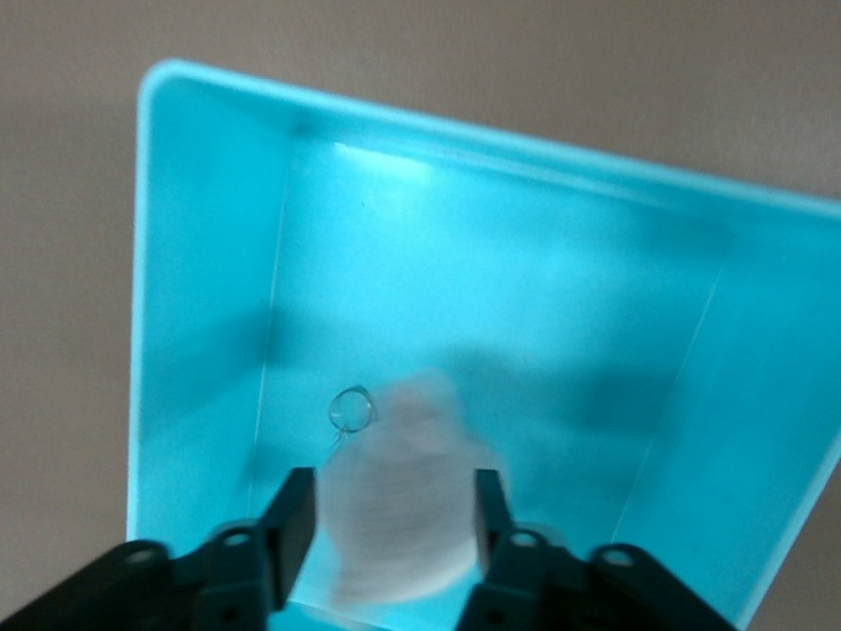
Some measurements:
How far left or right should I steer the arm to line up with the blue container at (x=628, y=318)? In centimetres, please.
11.3 cm to the right

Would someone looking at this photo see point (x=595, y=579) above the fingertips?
no

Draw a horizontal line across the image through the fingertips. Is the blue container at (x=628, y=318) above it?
yes

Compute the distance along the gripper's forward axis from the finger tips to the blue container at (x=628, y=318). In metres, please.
about 0.098 m

